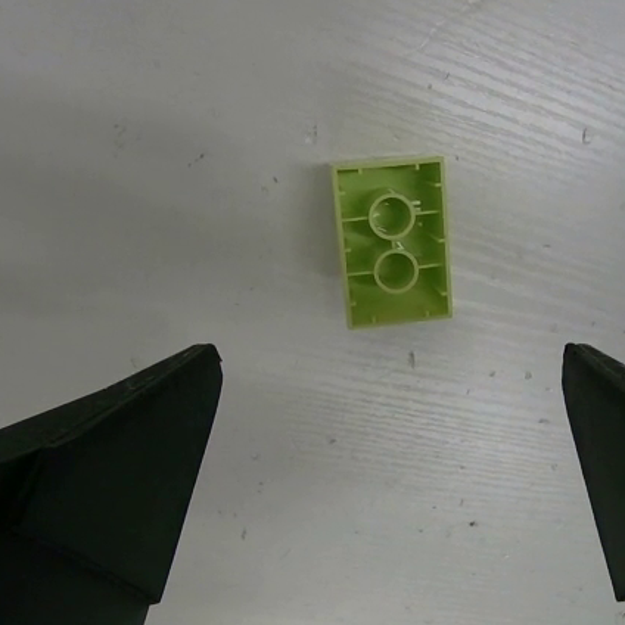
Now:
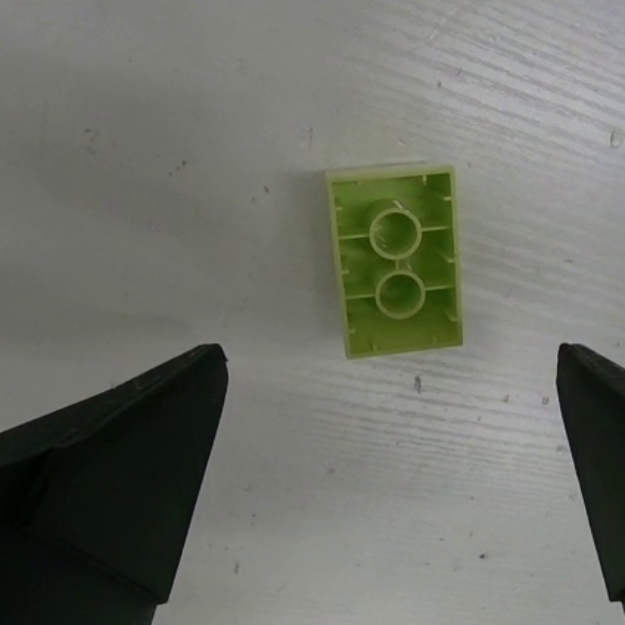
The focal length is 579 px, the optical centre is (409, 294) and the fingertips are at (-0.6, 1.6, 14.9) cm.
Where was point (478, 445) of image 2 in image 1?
[467, 417]
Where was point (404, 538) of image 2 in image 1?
[400, 506]
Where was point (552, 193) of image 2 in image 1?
[531, 185]
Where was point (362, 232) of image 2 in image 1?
[362, 215]
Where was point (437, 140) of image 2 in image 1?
[428, 136]
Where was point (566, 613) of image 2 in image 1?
[551, 580]
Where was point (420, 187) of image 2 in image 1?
[414, 176]
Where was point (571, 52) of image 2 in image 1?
[546, 58]
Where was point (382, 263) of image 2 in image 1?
[380, 242]
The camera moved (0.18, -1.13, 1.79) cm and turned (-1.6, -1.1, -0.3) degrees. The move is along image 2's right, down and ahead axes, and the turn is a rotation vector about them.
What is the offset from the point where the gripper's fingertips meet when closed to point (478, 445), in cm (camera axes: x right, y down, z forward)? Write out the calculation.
Same point in image 1: (467, 417)
Lens distortion: small
Corrected for the turn = (467, 417) rotated by (1.6, 1.1, 0.3) degrees = (477, 401)
Parallax in y = 401 - 445 = -44 px
Pixels from centre = 401 - 294 = 107 px
Depth = (focal length * move down - pixels from centre * move ahead) / parallax = (579 * (-1.13) - 107 * 1.79) / (-44) = (-654.27 - 191.53) / (-44) = -845.8 / (-44) = 19.2 cm
Right of the camera = (x - centre x) * depth / focal length = (478 - 409) * 19.2 / 579 = 2.3 cm
Down from the camera = (y - centre y) * depth / focal length = (445 - 294) * 19.2 / 579 = 5.0 cm
From the fingertips = (right, down, depth) - fingertips = (2.3, 5.0, 19.2) - (-0.6, 1.6, 14.9) = (2.9, 3.4, 4.3) cm
If I closed now, would that point be between the fingertips? no
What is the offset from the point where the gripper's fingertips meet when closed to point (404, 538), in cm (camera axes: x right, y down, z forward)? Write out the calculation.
Same point in image 1: (400, 506)
Lens distortion: small
Corrected for the turn = (400, 506) rotated by (1.6, 1.1, 0.3) degrees = (410, 488)
Parallax in y = 488 - 538 = -50 px
Pixels from centre = 488 - 294 = 194 px
Depth = (focal length * move down - pixels from centre * move ahead) / parallax = (579 * (-1.13) - 194 * 1.79) / (-50) = (-654.27 - 347.26) / (-50) = -1001.53 / (-50) = 20.0 cm
Right of the camera = (x - centre x) * depth / focal length = (404 - 409) * 20.0 / 579 = -0.2 cm
Down from the camera = (y - centre y) * depth / focal length = (538 - 294) * 20.0 / 579 = 8.4 cm
From the fingertips = (right, down, depth) - fingertips = (-0.2, 8.4, 20.0) - (-0.6, 1.6, 14.9) = (0.4, 6.8, 5.1) cm
If I closed now, would that point be between the fingertips? no
